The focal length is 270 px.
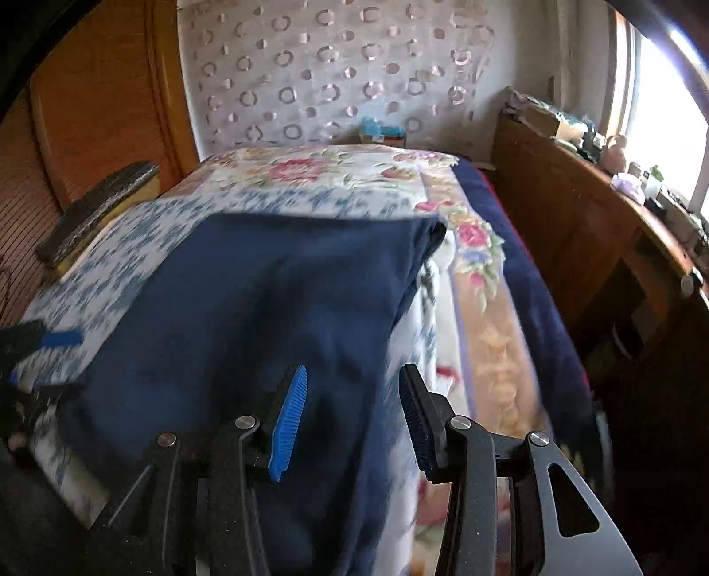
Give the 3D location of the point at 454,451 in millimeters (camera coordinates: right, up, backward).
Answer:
(30, -43, -67)

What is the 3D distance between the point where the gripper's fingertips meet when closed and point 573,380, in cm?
54.0

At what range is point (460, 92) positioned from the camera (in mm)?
1385

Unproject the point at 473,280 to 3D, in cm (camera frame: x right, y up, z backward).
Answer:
(29.2, 5.4, -61.6)

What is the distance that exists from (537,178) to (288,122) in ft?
5.68

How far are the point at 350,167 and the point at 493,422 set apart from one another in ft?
3.55

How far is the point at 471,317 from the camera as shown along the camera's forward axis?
1.779ft

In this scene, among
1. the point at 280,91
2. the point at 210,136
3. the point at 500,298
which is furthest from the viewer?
the point at 210,136

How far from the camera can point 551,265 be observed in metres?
1.11

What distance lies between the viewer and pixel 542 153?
3.506ft

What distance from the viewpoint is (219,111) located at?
1.58 m

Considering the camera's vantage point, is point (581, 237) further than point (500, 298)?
Yes

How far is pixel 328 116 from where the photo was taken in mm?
1654

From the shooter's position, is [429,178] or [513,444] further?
[429,178]

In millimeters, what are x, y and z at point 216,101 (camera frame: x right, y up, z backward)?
(-1063, 1572, -1514)

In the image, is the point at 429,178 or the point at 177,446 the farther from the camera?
the point at 429,178

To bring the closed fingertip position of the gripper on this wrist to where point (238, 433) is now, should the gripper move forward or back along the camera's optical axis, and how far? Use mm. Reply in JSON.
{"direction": "back", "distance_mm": 60}

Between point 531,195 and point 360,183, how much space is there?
1.05 meters

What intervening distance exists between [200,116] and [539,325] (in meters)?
2.52

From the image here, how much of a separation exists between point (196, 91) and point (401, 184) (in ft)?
6.36

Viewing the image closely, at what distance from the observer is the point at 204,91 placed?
1.43 meters

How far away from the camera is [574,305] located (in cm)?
92.6

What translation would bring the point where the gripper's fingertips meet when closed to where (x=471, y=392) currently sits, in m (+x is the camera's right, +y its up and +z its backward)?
(0.207, -0.121, -0.302)

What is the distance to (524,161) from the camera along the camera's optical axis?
49.40 inches

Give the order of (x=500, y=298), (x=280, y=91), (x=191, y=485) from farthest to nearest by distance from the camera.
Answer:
(x=280, y=91), (x=500, y=298), (x=191, y=485)

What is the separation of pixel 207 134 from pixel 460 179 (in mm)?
1999

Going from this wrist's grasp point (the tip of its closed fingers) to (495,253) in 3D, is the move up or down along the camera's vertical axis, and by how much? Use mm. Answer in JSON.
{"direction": "up", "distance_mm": 174}
